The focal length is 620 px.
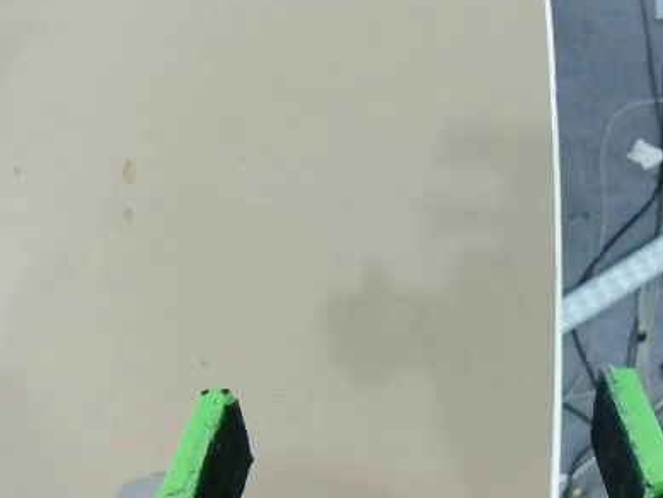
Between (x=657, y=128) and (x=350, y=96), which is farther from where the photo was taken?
(x=657, y=128)

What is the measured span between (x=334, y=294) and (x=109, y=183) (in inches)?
5.43

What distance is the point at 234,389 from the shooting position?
32.7cm

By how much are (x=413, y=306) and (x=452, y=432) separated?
0.235 feet

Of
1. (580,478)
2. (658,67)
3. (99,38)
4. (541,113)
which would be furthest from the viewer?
(580,478)

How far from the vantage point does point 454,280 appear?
0.303 meters

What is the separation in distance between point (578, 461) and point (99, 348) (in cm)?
110.0

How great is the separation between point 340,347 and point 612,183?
0.952 m

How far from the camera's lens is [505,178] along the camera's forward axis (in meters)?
0.294

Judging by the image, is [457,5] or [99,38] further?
[99,38]

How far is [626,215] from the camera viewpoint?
108.9cm

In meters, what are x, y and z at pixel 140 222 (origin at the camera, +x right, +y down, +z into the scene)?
(-0.104, -0.014, 0.325)

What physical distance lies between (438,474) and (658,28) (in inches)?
42.51

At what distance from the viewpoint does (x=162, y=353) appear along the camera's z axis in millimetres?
331

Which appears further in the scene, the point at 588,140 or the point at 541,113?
the point at 588,140

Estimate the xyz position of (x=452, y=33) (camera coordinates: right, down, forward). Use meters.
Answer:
(0.058, -0.108, 0.291)

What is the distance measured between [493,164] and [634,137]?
0.938 meters

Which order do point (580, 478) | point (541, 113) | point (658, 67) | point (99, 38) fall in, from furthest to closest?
point (580, 478) → point (658, 67) → point (99, 38) → point (541, 113)

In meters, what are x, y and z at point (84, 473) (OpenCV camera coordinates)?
(-0.157, 0.137, 0.349)

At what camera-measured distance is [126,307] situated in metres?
0.331

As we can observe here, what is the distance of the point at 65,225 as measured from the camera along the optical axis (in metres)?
0.332

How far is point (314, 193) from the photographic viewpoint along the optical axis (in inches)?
12.17

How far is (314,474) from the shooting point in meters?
0.325
